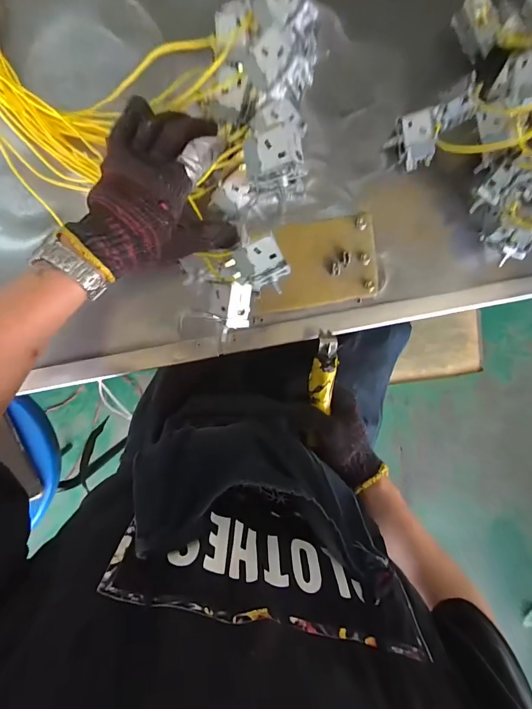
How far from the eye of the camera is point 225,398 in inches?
21.08

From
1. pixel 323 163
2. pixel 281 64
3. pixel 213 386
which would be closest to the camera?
pixel 281 64

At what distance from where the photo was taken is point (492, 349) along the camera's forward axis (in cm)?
113.2

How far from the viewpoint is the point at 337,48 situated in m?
0.419

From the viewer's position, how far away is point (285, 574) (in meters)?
0.252

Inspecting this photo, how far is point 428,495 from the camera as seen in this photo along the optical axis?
3.894ft

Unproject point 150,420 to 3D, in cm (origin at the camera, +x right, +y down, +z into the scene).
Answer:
(-16.7, 9.6, 52.4)

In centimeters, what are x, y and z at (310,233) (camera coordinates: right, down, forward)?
(5.2, -14.0, 42.0)

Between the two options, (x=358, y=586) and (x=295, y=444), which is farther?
(x=295, y=444)

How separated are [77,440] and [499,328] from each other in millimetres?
1355

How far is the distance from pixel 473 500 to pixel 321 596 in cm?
114.4

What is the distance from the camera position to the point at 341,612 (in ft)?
0.783

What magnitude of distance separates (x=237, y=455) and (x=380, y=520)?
0.632 feet

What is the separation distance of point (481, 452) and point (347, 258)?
3.247 ft

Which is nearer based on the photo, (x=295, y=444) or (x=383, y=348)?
(x=295, y=444)

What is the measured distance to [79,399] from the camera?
3.776ft

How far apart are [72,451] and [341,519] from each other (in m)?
1.088

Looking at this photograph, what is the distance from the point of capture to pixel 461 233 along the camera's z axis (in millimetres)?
458

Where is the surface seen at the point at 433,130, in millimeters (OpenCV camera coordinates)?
(183, -245, 397)

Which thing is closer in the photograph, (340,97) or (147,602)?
(147,602)

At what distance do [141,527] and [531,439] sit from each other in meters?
1.335

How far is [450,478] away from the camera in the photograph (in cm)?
116.6

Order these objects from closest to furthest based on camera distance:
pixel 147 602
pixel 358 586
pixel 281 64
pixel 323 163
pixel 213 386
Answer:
pixel 147 602 → pixel 358 586 → pixel 281 64 → pixel 323 163 → pixel 213 386
